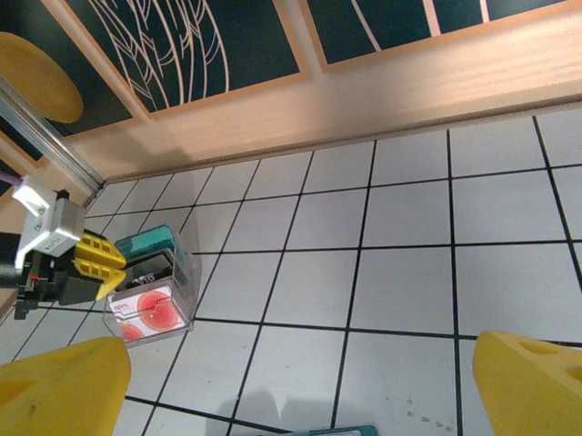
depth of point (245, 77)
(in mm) 555
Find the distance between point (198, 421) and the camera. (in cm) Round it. 35
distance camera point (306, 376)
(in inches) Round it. 13
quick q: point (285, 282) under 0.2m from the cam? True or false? false
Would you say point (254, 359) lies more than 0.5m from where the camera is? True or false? false
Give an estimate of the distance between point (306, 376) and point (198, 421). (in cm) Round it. 12
